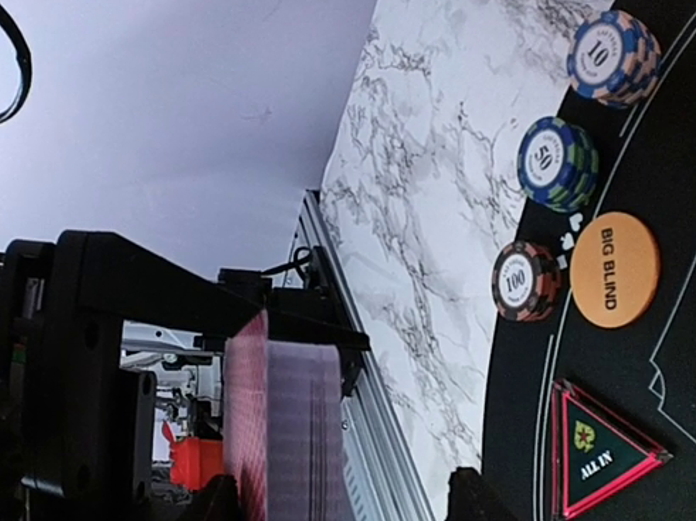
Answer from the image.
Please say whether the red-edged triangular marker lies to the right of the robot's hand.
yep
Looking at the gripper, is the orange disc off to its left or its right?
Right for the orange disc.
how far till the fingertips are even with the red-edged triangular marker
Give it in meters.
0.055 meters along the approach axis.
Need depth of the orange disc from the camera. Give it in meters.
Estimated at 0.183 meters.
